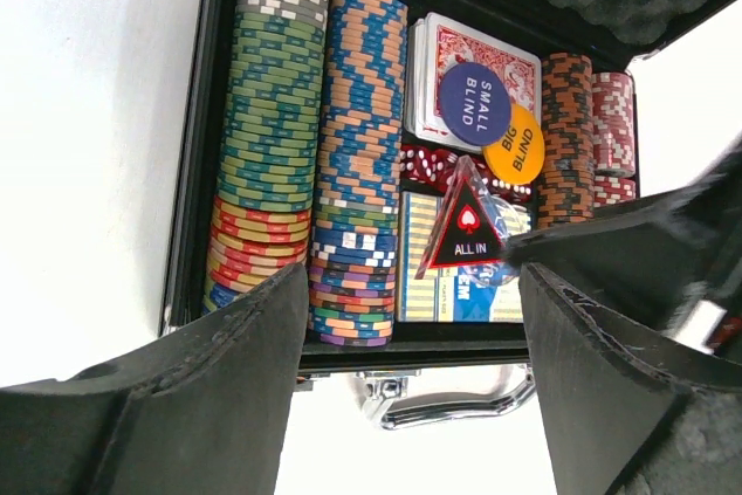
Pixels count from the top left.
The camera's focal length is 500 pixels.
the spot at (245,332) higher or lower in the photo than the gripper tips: lower
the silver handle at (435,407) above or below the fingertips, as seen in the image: below
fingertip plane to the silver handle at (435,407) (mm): 13
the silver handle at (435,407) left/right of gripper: right
